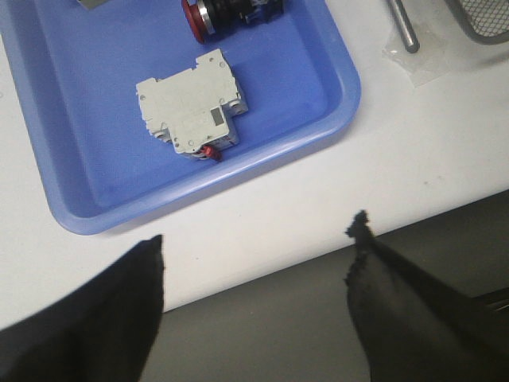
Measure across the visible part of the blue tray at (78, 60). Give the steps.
Real size ≈ 26.2 cm
Opposite edges: (26, 122), (338, 35)
Size in pixels = sqrt((338 - 26)^2 + (122 - 35)^2) = 324 px
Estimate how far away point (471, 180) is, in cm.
28.9
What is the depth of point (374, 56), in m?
0.316
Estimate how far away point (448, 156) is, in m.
0.294
